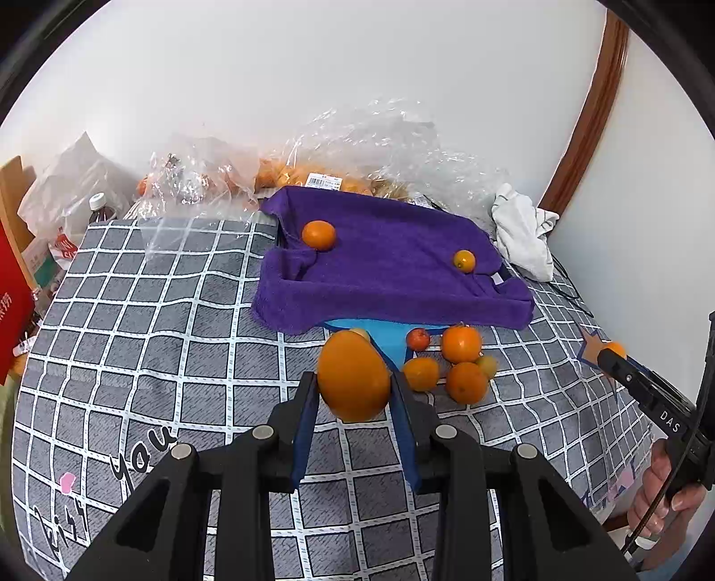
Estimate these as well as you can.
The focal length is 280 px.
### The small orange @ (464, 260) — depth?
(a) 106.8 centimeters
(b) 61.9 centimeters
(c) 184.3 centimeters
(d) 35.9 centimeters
(d)

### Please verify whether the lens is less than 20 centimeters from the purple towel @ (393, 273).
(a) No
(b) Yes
(a)

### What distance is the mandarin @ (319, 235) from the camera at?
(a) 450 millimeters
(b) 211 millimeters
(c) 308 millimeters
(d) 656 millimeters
(c)

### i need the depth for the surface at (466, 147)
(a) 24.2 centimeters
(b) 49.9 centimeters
(b)

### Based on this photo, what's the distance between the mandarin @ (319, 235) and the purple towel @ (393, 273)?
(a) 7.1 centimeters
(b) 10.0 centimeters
(b)

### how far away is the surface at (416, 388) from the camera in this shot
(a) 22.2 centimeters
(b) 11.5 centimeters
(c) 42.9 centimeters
(a)

